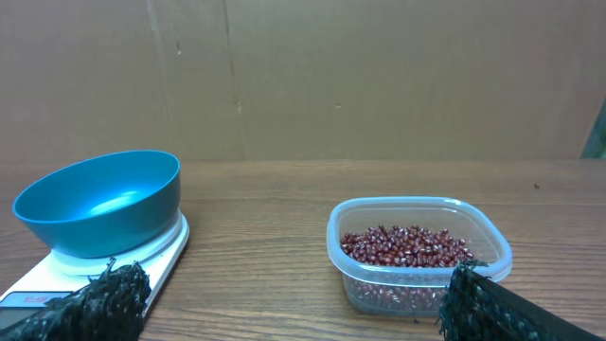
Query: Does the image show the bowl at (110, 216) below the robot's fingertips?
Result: no
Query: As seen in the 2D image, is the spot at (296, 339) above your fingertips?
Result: no
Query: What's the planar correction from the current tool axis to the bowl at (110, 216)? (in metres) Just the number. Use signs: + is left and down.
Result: [0.183, 0.092]
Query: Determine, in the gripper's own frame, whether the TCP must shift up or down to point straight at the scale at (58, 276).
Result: down
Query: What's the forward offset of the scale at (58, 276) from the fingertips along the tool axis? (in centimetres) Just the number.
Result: 17.6
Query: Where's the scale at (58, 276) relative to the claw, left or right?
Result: left
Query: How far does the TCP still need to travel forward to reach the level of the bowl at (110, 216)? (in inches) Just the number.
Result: 6.8
